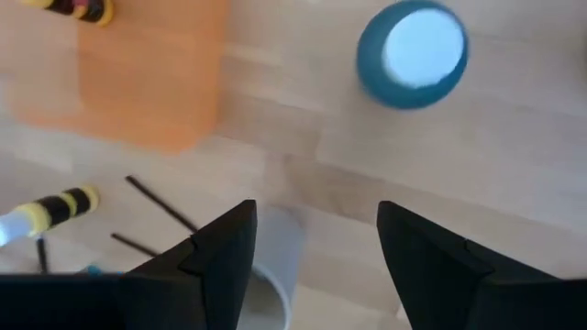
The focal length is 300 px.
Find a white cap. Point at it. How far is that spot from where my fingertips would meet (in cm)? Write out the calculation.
Where the fingertips would meet: pixel (320, 213), depth ≈ 10.9 cm
White cap: pixel (425, 42), depth ≈ 11.1 cm
Ahead = object depth - fingertip depth = 11.1 - 10.9 = 0.2 cm
Right of the fingertips ≈ 3.9 cm
Down from the fingertips ≈ -6.4 cm
Distance = √(ahead² + right² + down²) = √(0.2² + 3.9² + (-6.4)²) = 7.5 cm
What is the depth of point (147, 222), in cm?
35.4
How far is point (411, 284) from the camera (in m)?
0.083
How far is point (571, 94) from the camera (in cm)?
23.8
